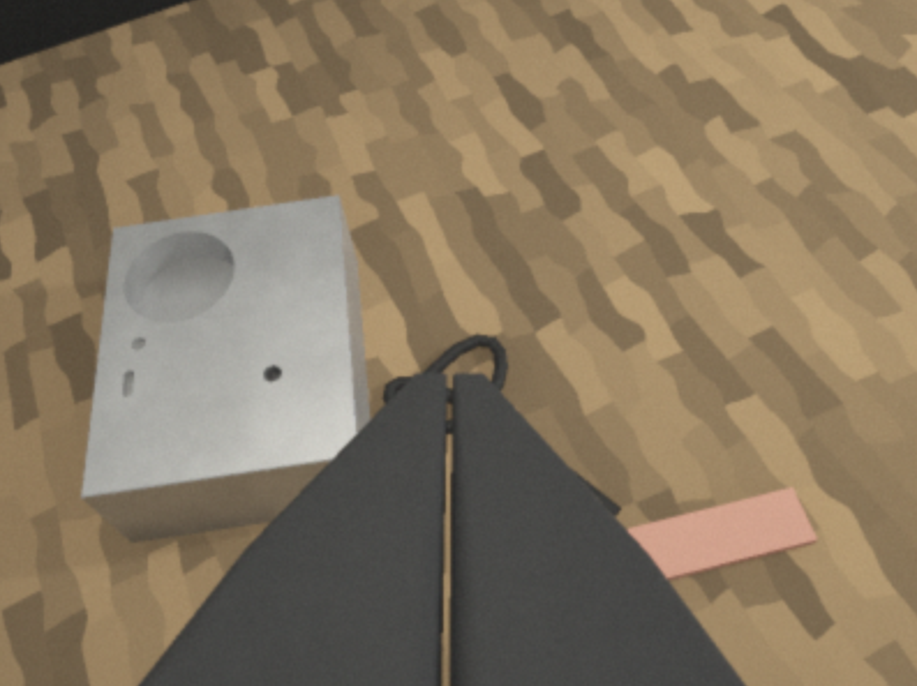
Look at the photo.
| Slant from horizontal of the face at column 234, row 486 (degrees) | 89 |
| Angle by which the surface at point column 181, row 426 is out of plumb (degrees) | 90 |
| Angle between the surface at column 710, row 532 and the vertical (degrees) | 90 |
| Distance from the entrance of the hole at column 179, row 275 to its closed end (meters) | 0.021 |
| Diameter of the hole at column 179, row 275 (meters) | 0.052 |
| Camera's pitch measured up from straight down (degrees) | 31 |
